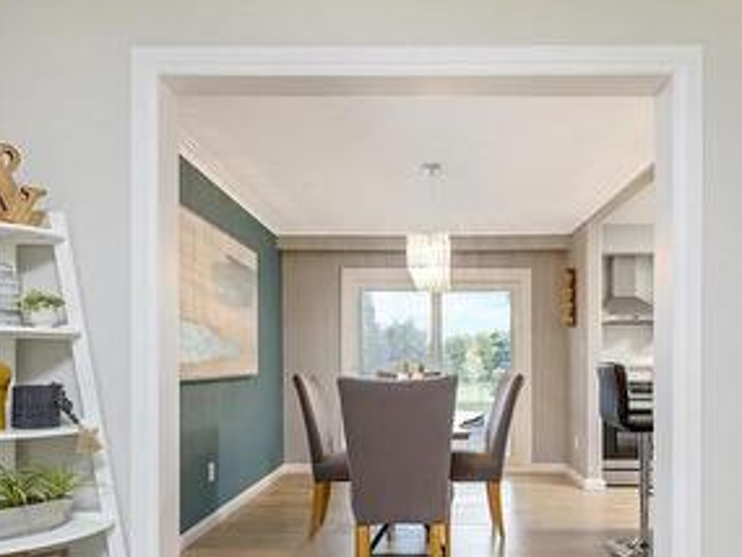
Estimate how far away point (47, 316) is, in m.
1.97
